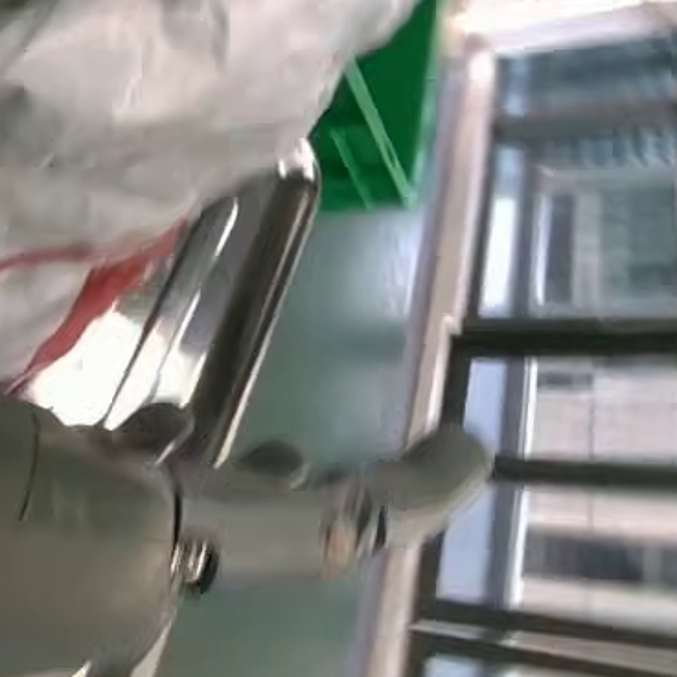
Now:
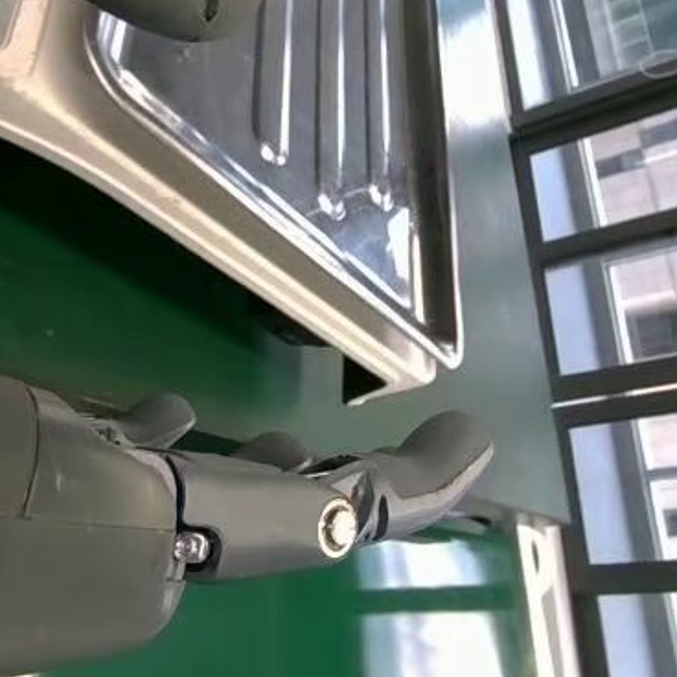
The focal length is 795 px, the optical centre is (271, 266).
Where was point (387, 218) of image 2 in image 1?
hidden
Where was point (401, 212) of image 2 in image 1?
hidden
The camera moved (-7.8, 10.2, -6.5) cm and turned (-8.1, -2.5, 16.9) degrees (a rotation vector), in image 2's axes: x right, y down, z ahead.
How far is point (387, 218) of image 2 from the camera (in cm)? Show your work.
In image 1: hidden, so can't triangulate
Depth ≈ 36.9 cm
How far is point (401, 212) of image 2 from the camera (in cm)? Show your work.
In image 1: hidden, so can't triangulate
Depth ≈ 38.7 cm
